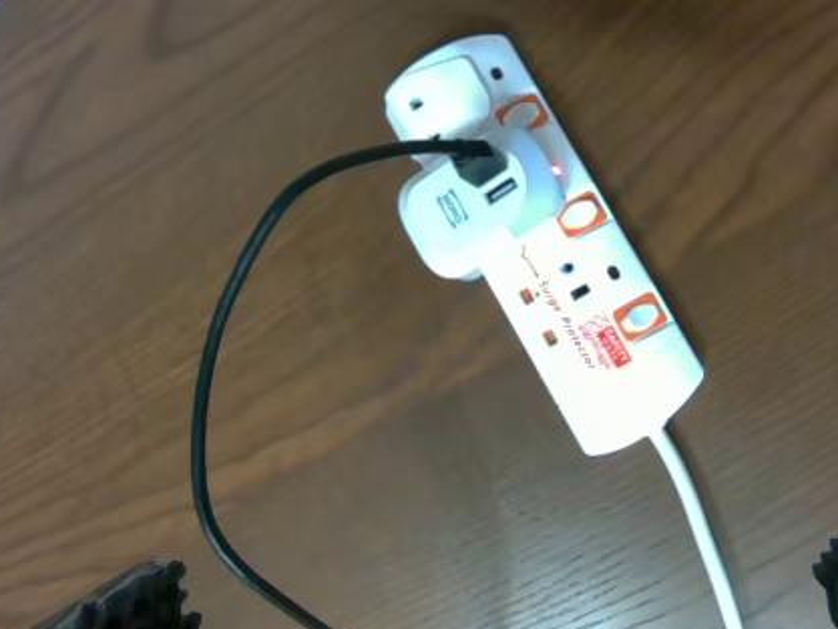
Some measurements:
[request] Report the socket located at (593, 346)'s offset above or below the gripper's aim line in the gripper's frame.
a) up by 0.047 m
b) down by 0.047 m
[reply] b)
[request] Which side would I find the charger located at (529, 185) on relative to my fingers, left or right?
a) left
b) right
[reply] b)
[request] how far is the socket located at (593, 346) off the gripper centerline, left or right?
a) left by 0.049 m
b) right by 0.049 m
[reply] b)
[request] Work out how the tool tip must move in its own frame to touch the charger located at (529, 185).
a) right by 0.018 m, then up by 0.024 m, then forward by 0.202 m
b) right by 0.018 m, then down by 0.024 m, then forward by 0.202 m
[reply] a)
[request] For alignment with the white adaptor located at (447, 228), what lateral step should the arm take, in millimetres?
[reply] Left by 16 mm.
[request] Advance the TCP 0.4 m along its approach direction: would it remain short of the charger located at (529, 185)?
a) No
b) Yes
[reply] a)
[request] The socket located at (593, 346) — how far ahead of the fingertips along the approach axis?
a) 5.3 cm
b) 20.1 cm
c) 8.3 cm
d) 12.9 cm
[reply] b)
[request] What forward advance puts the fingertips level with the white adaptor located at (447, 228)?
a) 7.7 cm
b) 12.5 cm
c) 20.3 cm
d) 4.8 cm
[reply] c)
